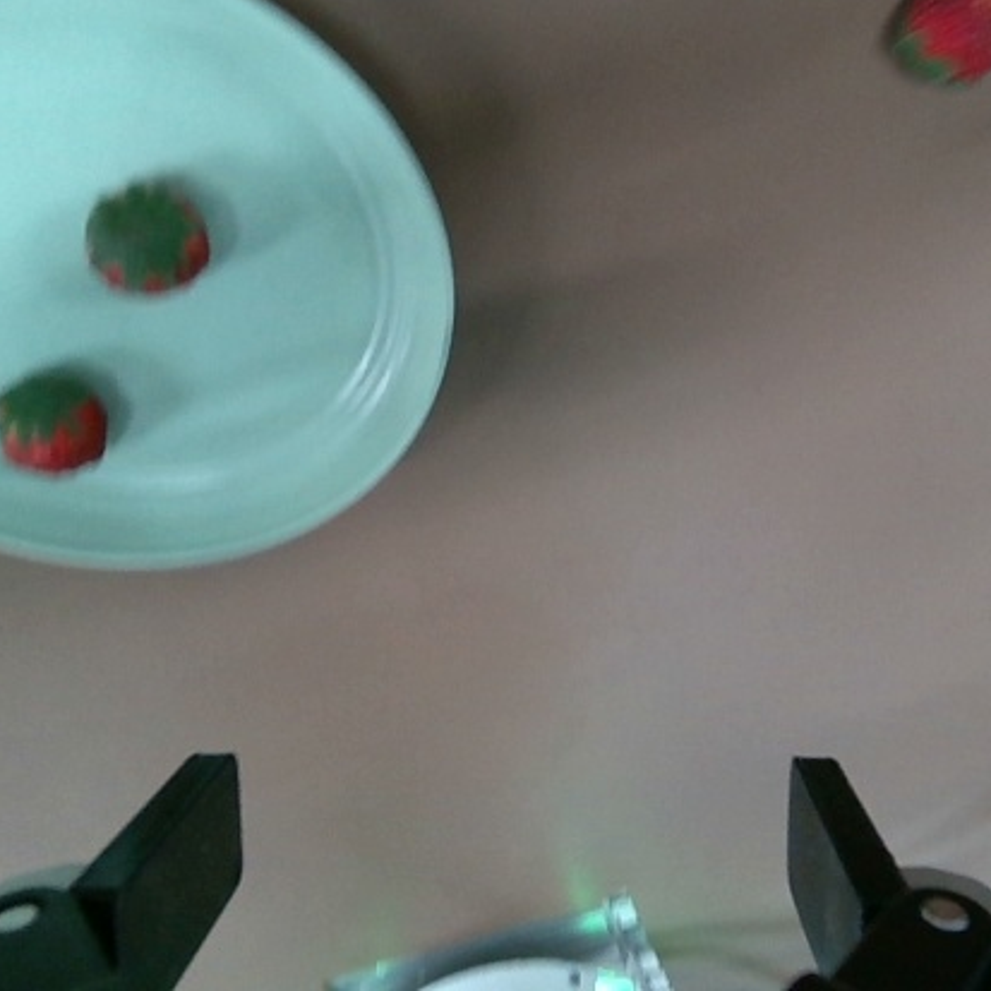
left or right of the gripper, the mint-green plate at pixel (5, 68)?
Going by the photo, left.
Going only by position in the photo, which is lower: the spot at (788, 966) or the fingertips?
The spot at (788, 966) is lower in the photo.
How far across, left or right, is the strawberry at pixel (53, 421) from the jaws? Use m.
About 0.150 m to the left.
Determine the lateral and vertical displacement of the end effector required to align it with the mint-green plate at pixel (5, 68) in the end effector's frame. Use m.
Go 0.138 m to the left and 0.148 m up.
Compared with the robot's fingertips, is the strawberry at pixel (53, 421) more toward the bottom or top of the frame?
The strawberry at pixel (53, 421) is nearer the top of the frame than the robot's fingertips.
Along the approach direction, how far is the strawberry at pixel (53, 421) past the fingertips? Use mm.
Close to 124 mm.
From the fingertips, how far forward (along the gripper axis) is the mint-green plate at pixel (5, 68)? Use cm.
8.9 cm ahead.
